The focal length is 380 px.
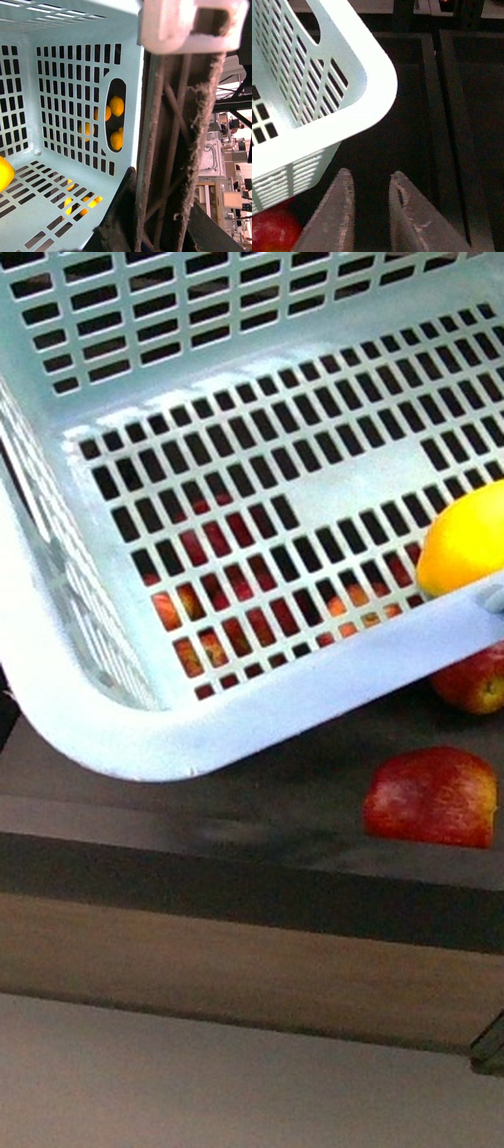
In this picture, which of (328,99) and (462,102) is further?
(462,102)

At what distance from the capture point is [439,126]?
0.67 meters

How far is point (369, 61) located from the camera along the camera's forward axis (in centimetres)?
23.1

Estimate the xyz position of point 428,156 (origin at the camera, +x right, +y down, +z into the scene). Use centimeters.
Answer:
(8.4, 5.1, 66.1)

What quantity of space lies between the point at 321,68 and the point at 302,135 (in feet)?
0.34

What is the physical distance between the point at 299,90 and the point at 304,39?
0.231ft

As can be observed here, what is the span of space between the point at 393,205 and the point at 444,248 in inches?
0.92

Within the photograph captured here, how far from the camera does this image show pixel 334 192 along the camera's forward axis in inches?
3.43

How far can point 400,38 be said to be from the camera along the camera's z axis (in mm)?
858

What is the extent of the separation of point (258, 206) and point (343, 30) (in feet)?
0.54

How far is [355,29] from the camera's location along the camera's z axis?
0.24 m

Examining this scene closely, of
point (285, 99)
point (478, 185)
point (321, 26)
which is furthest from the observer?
point (478, 185)

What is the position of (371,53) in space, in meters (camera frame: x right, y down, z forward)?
(-0.004, -0.045, 0.234)

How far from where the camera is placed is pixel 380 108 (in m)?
0.21

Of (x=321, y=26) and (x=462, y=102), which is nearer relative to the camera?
(x=321, y=26)

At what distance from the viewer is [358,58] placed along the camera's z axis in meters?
0.23

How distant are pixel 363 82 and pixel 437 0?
91.4 centimetres

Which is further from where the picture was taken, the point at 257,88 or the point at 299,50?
the point at 257,88

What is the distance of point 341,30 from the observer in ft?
0.79

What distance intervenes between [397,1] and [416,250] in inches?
33.47

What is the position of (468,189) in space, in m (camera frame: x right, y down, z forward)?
(0.126, 0.088, 0.563)

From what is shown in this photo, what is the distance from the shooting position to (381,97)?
219 mm

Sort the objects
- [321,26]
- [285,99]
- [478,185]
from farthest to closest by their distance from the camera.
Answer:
[478,185] → [285,99] → [321,26]
